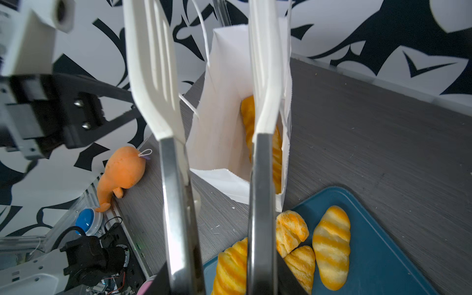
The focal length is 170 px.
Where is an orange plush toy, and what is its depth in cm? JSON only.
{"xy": [125, 166], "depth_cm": 48.1}
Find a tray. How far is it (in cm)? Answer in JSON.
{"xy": [384, 272], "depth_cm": 28.4}
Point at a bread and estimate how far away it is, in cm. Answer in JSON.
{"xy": [331, 234], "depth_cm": 30.0}
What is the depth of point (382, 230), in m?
0.298
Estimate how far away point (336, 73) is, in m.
0.452
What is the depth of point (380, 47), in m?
0.365
